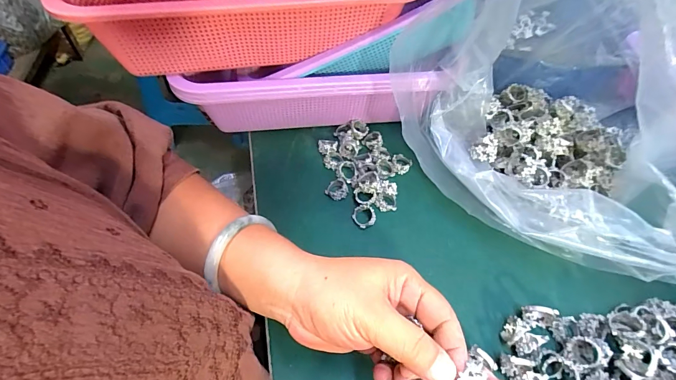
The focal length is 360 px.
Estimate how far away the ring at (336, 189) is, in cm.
37.3
